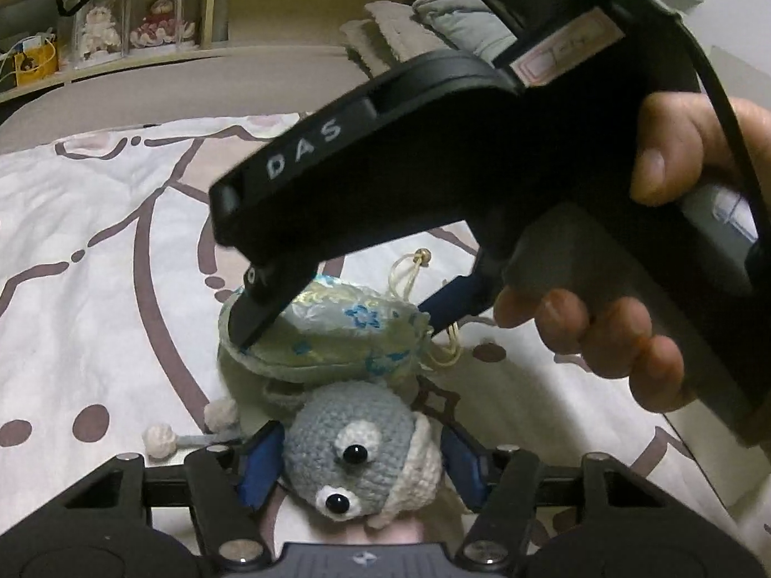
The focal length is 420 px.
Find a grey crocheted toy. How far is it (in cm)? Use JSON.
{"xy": [359, 456], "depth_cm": 11.9}
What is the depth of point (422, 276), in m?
0.271
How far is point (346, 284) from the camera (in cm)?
18.6
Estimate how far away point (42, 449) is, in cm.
13.7
